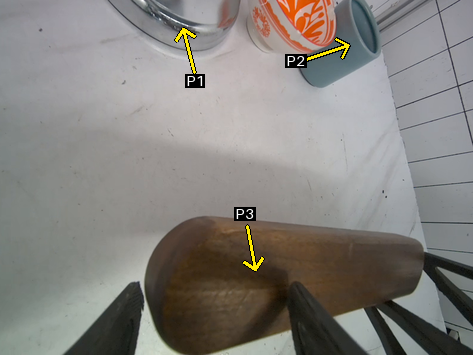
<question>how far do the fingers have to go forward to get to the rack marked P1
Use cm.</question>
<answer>14.0cm</answer>
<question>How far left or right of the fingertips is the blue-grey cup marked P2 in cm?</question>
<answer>15.6cm right</answer>
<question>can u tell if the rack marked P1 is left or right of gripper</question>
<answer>left</answer>
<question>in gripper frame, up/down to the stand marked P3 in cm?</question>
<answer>1.8cm up</answer>
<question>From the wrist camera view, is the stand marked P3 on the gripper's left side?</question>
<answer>no</answer>
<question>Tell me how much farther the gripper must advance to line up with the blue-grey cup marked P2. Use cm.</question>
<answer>20.4cm</answer>
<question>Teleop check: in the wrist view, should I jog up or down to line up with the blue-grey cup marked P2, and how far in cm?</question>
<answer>11.1cm up</answer>
